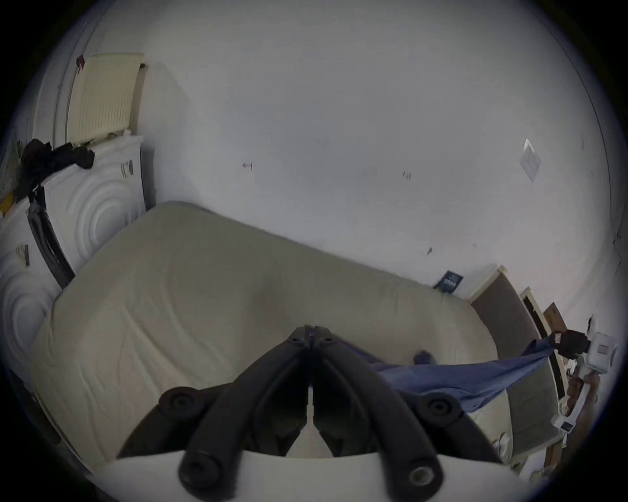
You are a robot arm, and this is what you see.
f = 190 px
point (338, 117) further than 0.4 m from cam Yep.
